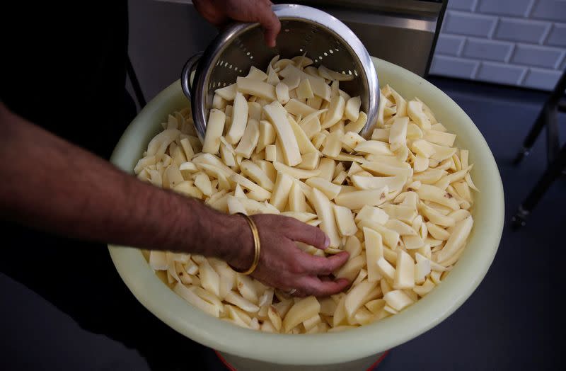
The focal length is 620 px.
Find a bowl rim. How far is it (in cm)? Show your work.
Location: (318, 343)
Endpoints: (134, 292), (493, 255)
Span in the image = sqrt((493 - 134)^2 + (292 - 255)^2) = 361 px
Physical span: about 47.4 cm
Depth = focal length * physical span / span in the image = 620 * 47.4 / 361 = 81.4 cm
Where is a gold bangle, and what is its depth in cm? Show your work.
Location: (255, 244)
Endpoints: (251, 218), (251, 273)
Span in the image = 273 - 218 = 55 px
Physical span: about 6.9 cm
Depth = focal length * physical span / span in the image = 620 * 6.9 / 55 = 77.8 cm
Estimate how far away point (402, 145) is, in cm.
96.2
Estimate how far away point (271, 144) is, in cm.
96.5
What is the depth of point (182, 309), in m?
0.82
